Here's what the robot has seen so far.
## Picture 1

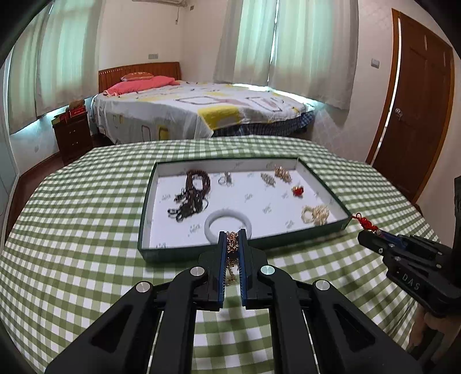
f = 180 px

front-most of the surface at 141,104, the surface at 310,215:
the surface at 310,215
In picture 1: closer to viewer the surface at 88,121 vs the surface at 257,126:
the surface at 257,126
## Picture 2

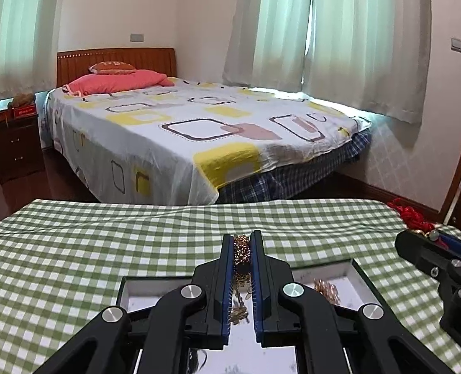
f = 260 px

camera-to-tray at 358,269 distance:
12.9 inches
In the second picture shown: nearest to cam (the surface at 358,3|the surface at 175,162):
the surface at 175,162
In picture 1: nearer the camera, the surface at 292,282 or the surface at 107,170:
the surface at 292,282
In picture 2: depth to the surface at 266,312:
2.8 inches
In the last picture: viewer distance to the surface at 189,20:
91.3 inches
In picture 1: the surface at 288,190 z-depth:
13.8 inches
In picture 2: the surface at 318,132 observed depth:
44.7 inches
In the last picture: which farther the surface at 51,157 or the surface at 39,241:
the surface at 51,157
